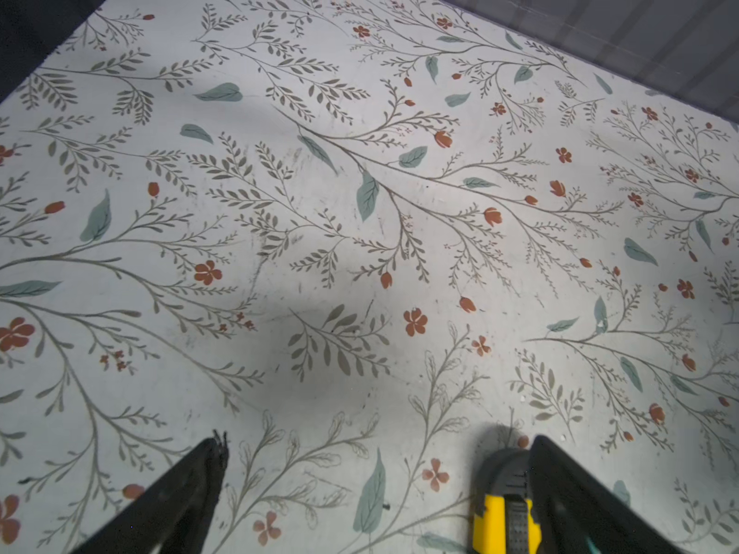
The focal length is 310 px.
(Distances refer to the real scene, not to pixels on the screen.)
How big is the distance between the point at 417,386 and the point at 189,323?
134 millimetres

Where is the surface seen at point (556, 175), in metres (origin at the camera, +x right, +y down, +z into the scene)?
(0.164, -0.083, 0.269)

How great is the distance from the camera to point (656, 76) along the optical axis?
14.78 inches

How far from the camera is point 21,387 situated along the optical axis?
15.1 centimetres

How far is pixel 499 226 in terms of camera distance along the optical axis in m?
0.24

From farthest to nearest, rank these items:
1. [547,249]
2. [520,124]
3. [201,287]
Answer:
[520,124], [547,249], [201,287]

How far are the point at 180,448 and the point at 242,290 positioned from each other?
0.261 ft

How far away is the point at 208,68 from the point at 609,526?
0.32 meters

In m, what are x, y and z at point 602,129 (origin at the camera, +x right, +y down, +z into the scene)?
(0.230, -0.136, 0.303)

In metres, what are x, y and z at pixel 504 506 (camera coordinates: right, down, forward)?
(0.068, 0.107, 0.155)

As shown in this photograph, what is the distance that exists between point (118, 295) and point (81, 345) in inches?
1.09

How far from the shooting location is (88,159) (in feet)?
0.65

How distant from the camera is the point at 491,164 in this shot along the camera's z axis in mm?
259

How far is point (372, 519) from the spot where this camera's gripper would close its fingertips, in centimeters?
9.0

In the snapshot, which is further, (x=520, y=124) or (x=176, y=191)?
(x=520, y=124)

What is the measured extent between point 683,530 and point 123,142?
41.3 cm

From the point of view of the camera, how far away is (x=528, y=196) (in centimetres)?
25.4

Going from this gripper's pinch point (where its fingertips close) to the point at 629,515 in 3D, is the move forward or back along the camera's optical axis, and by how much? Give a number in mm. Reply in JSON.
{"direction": "back", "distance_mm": 30}

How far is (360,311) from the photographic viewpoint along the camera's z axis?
7.66 inches

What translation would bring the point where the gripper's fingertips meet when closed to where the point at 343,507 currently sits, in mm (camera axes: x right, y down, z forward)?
(-14, 57, 63)

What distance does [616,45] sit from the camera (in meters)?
0.36

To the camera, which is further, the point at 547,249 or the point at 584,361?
the point at 547,249

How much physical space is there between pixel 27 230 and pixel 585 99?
459mm

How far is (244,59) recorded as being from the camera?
0.25 metres

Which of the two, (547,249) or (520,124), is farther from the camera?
(520,124)

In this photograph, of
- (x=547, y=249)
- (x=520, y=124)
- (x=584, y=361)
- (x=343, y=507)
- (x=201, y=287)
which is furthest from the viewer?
(x=520, y=124)

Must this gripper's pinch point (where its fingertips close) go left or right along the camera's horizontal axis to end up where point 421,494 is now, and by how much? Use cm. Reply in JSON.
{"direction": "right", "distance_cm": 2.7}
